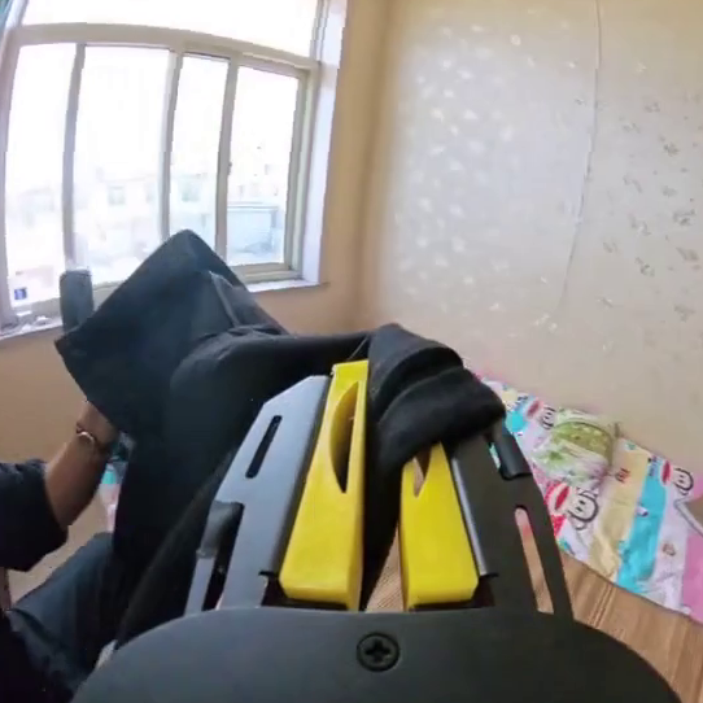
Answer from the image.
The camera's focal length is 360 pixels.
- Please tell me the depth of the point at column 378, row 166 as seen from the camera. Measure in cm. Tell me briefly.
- The point at column 378, row 166 appears at a camera distance of 194 centimeters.
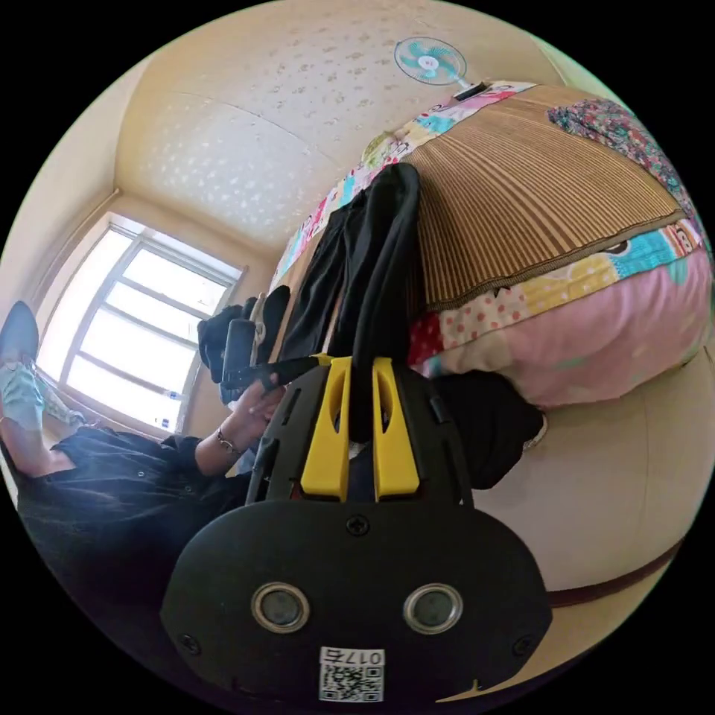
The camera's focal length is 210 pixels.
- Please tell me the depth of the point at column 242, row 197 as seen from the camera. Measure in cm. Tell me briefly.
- The point at column 242, row 197 appears at a camera distance of 124 centimeters.
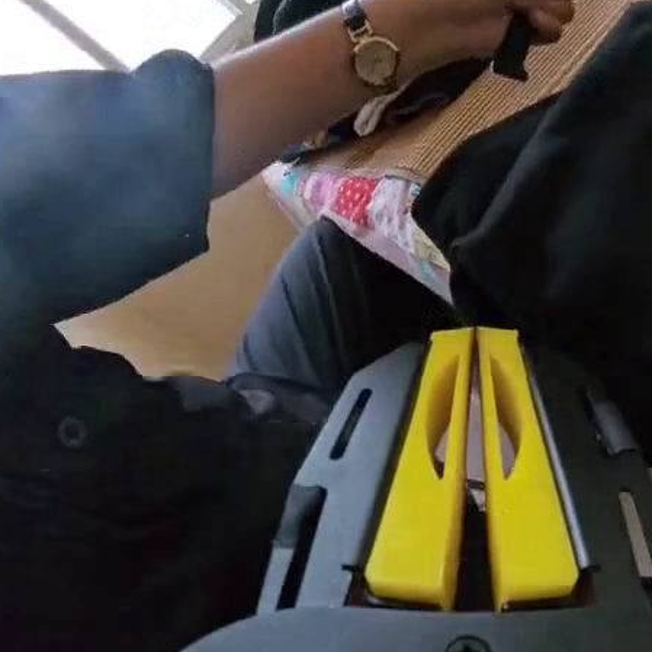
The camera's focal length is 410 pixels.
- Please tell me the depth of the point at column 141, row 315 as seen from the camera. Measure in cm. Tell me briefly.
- The point at column 141, row 315 appears at a camera distance of 145 centimeters.
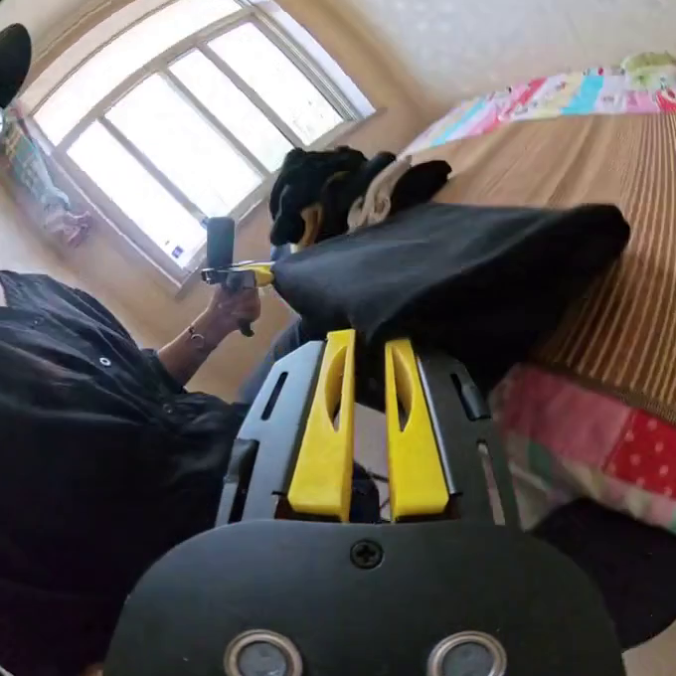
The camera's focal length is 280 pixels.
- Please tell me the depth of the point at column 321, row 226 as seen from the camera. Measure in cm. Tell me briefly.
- The point at column 321, row 226 appears at a camera distance of 63 centimeters.
